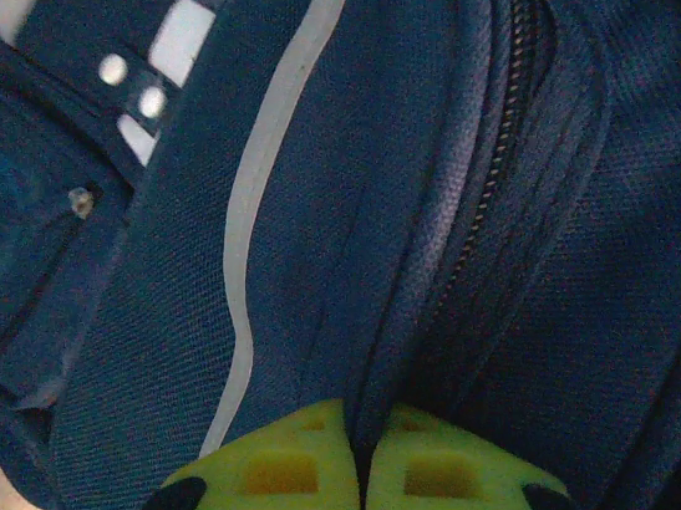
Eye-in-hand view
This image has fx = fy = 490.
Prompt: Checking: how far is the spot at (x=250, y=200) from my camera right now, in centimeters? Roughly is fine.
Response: approx. 11 cm

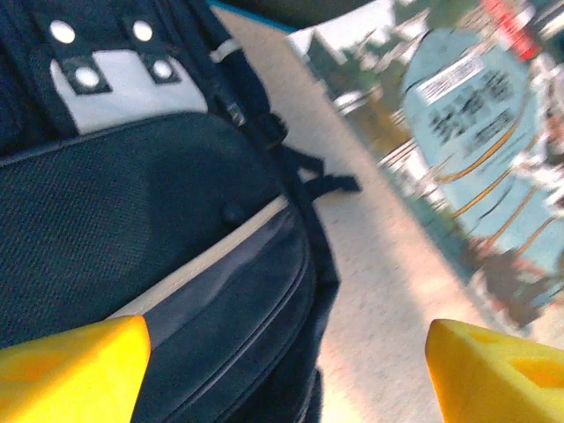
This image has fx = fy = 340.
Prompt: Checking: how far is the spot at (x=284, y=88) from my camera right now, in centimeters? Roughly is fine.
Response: approx. 43 cm

